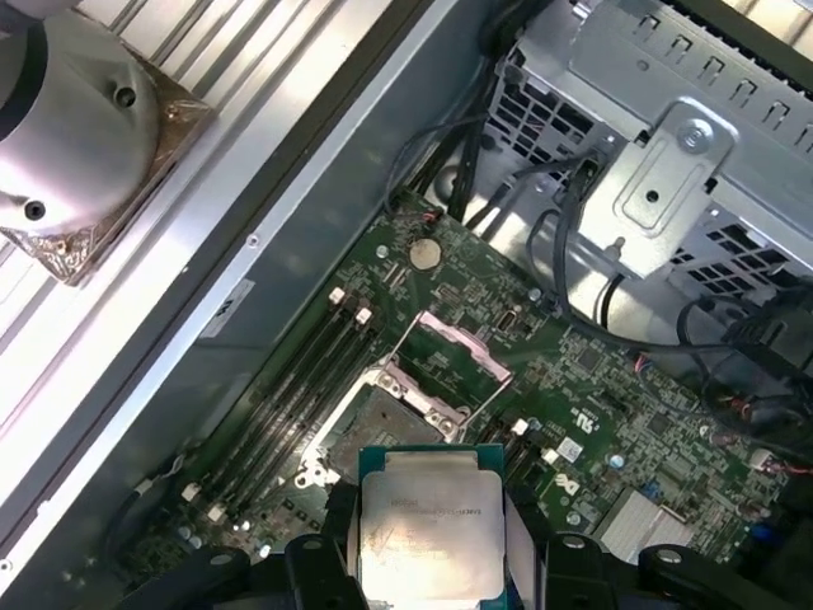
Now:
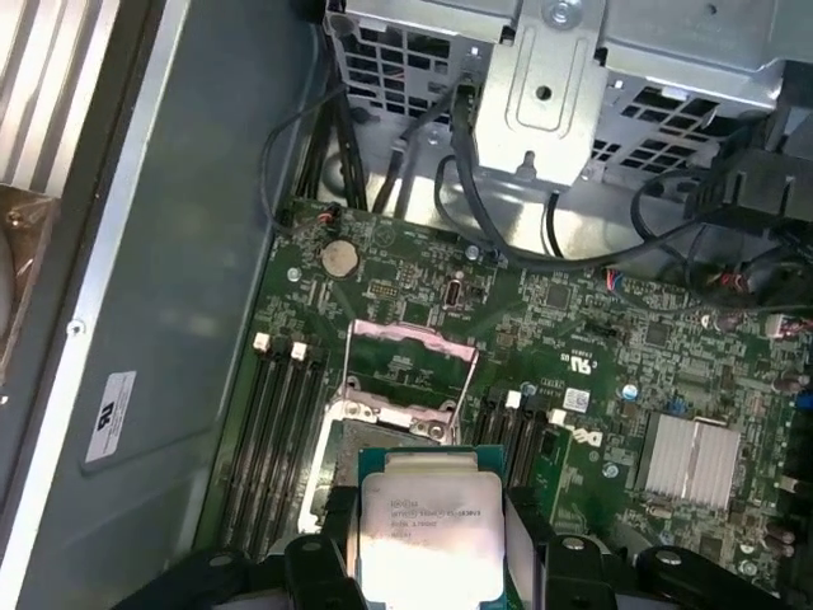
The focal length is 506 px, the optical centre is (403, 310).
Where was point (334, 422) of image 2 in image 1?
[366, 384]
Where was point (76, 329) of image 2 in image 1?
[253, 241]
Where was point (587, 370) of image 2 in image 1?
[588, 429]
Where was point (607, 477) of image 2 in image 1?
[569, 522]
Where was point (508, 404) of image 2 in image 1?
[514, 429]
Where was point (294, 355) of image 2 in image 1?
[358, 317]
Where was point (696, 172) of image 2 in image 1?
[748, 305]
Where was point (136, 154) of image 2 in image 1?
[345, 133]
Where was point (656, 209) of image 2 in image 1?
[701, 321]
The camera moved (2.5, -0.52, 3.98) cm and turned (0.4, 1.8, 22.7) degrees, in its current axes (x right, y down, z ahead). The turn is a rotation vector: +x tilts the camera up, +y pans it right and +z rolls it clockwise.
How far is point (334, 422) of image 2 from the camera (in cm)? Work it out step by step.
In image 1: (366, 384)
Lens distortion: small
Corrected for the turn = (366, 384) rotated by (-0.4, -1.8, -22.7) degrees = (383, 399)
Disparity in x = 383 - 334 = 49 px
Pixels from centre = 383 - 403 = -20 px
Depth = (focal length * move right - pixels from centre * move ahead) / disparity = (506 * 2.5 - (-20) * 3.98) / 49 = (1265 - (-79.6)) / 49 = 1344.6 / 49 = 27.4 cm
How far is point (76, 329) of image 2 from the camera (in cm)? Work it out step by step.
In image 1: (253, 241)
Lens distortion: small
Corrected for the turn = (253, 241) rotated by (-0.4, -1.8, -22.7) degrees = (221, 311)
Disparity in x = 221 - 76 = 145 px
Pixels from centre = 221 - 403 = -182 px
Depth = (focal length * move right - pixels from centre * move ahead) / disparity = (506 * 2.5 - (-182) * 3.98) / 145 = (1265 - (-724.36)) / 145 = 1989.36 / 145 = 13.7 cm
